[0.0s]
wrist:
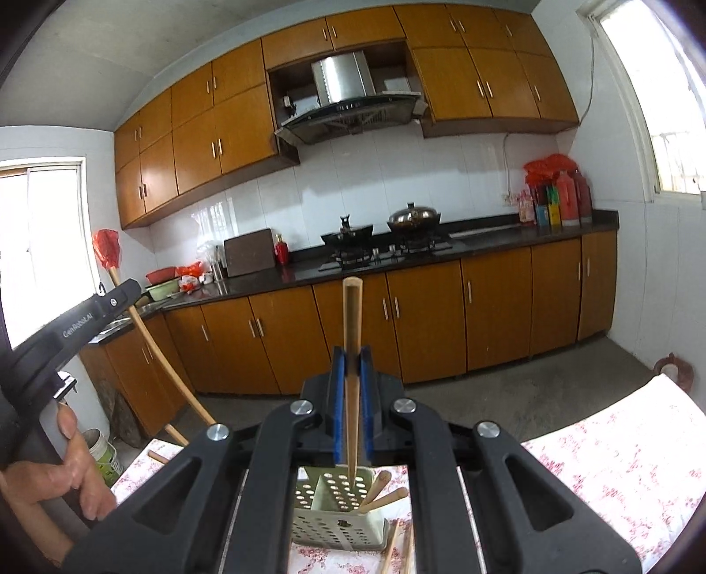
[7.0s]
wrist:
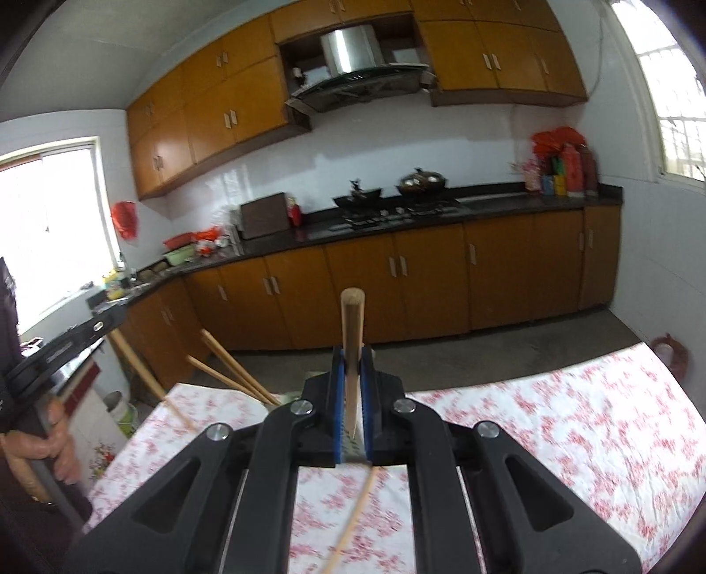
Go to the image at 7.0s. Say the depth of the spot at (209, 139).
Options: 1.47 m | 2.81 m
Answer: 1.47 m
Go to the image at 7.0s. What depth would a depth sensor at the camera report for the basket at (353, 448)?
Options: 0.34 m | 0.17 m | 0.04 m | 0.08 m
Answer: 0.34 m
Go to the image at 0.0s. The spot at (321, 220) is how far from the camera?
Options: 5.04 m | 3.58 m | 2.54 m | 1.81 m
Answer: 1.81 m
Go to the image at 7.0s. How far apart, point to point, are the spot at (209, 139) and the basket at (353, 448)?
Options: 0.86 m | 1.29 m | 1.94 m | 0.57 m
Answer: 1.94 m
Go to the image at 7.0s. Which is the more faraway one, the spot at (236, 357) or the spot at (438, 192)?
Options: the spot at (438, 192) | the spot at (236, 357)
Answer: the spot at (236, 357)
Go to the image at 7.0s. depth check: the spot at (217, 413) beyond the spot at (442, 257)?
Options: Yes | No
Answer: No
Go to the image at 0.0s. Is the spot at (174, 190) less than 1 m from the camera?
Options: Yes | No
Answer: No
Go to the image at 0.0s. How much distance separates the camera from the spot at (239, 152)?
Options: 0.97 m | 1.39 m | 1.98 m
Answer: 1.39 m
